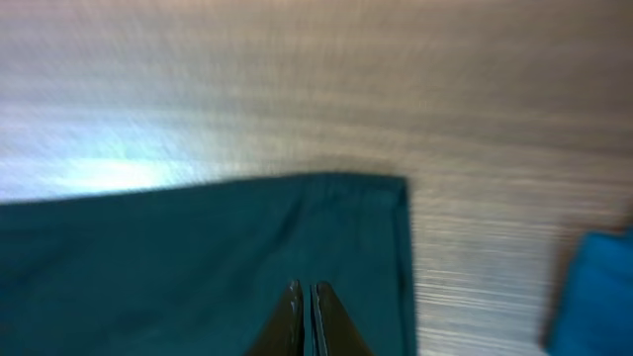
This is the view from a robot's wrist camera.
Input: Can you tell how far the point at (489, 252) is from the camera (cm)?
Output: 20.4 cm
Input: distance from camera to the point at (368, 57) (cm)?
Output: 22.6 cm
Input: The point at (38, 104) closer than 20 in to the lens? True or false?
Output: true
